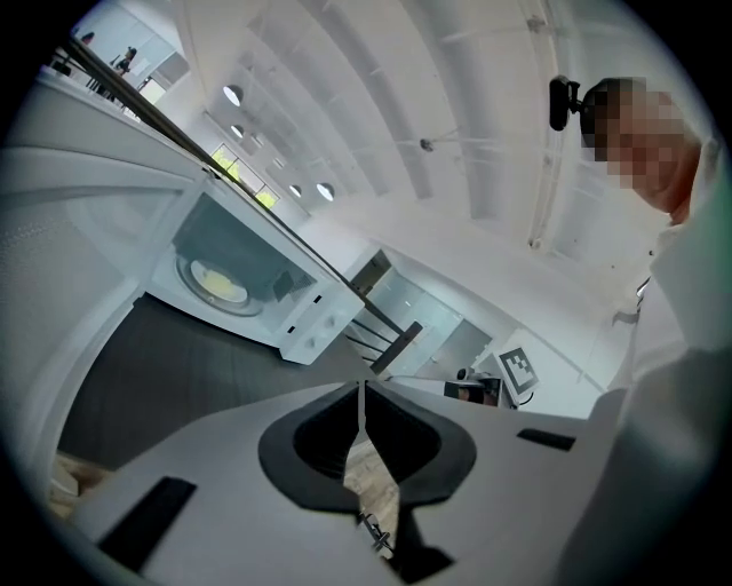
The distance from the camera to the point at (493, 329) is 340 cm.
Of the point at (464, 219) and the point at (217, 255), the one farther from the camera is the point at (464, 219).
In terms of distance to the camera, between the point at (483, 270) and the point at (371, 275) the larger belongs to the point at (371, 275).
